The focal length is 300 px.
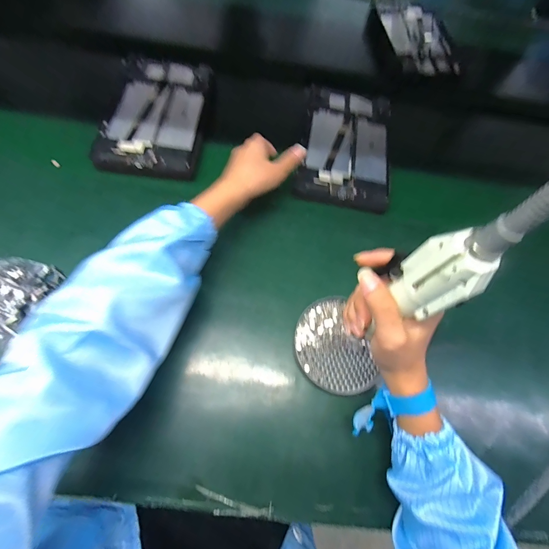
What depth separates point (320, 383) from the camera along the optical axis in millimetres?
353

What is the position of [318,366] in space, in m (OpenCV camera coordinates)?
(0.053, 0.112, 0.360)

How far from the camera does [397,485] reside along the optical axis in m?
0.282

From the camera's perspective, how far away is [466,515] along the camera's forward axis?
10.13 inches

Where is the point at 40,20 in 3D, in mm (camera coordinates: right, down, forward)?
(-560, -608, 712)

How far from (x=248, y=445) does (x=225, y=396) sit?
5.8 centimetres

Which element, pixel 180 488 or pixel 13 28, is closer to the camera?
pixel 180 488

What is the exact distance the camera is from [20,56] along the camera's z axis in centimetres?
70.0

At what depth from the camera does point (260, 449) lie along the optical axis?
0.333 meters

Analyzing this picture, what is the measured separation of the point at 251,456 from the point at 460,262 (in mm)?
293

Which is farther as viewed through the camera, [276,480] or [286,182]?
[286,182]

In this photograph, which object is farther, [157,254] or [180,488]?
[180,488]

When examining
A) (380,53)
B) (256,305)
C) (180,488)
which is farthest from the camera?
(380,53)

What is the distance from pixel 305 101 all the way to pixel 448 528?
1.984ft

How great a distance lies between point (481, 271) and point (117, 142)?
1.644ft

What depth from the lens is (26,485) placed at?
18.2cm

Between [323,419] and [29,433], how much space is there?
0.885 ft

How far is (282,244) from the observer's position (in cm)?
42.9

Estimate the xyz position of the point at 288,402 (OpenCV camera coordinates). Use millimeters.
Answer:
(17, 151, 350)

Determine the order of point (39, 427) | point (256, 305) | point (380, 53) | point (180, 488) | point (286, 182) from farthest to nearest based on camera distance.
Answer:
point (380, 53) > point (286, 182) > point (256, 305) > point (180, 488) > point (39, 427)

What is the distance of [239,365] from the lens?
14.39 inches

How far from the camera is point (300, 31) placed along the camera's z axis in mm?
1034

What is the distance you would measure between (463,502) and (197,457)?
0.848 ft
